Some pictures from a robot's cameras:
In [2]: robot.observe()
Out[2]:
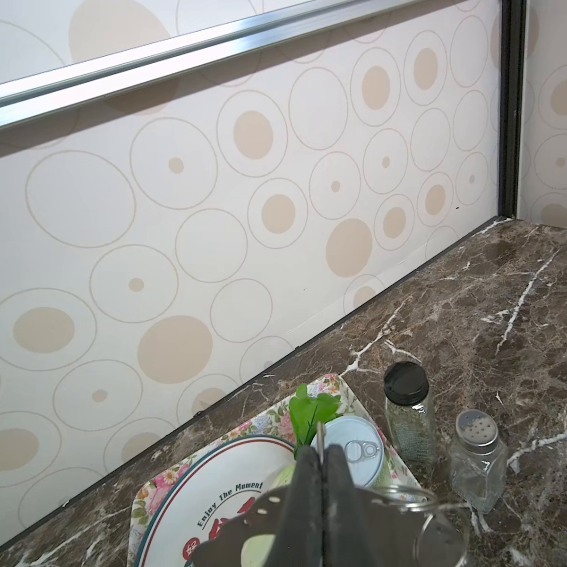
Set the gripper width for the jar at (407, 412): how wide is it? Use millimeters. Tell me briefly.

It measures about 47 millimetres.

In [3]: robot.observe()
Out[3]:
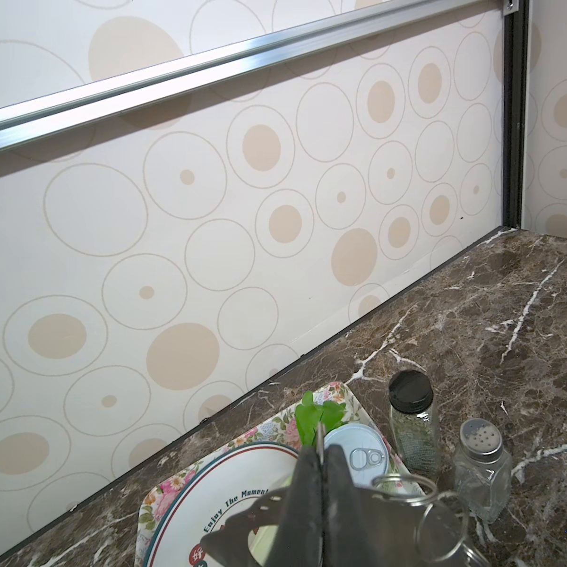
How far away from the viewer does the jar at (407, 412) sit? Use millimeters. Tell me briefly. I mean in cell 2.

Around 304 millimetres.

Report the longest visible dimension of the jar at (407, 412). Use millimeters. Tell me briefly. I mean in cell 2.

Somewhere around 110 millimetres.

